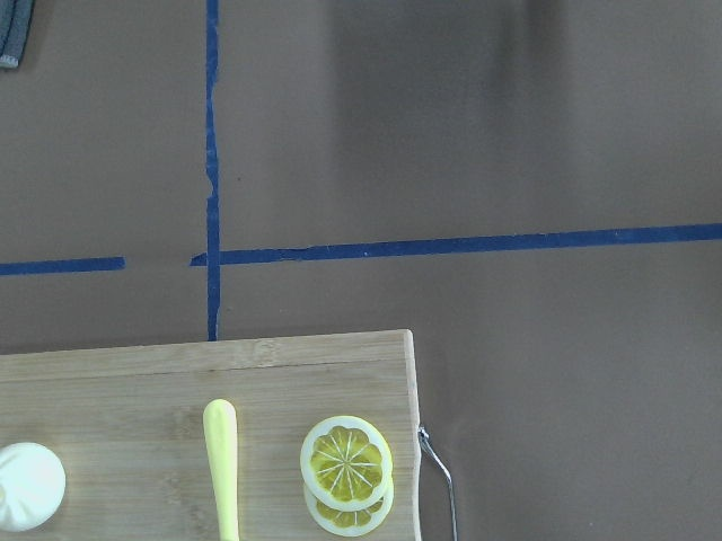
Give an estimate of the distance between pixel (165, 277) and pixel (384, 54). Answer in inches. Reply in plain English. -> Pixel (165, 277) and pixel (384, 54) are 9.0 inches apart.
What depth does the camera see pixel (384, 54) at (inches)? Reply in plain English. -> From the lens, pixel (384, 54) is about 14.5 inches away.
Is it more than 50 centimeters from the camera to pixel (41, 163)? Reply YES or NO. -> NO
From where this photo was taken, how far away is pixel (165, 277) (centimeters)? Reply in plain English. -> The range from the camera to pixel (165, 277) is 39.0 centimeters.
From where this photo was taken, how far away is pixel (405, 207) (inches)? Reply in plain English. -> Along the camera's viewing axis, pixel (405, 207) is 14.1 inches out.
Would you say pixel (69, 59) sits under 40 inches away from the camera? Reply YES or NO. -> YES
